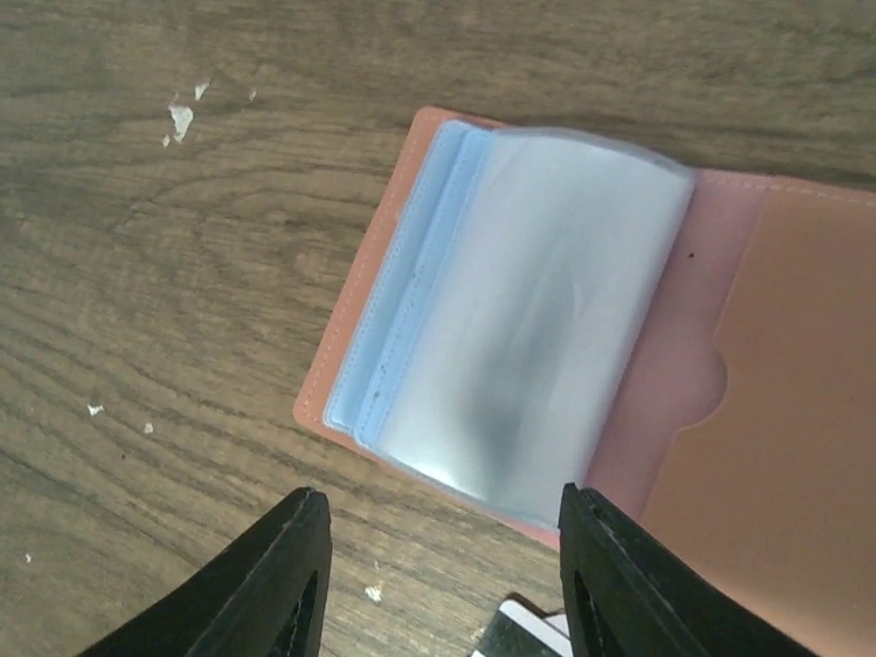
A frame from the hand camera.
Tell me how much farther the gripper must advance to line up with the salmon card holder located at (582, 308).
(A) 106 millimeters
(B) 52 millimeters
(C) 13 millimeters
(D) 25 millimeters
B
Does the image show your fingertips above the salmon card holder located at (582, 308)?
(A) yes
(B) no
B
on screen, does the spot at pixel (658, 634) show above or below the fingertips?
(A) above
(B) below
B
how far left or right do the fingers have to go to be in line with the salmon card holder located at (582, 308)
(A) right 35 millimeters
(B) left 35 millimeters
A
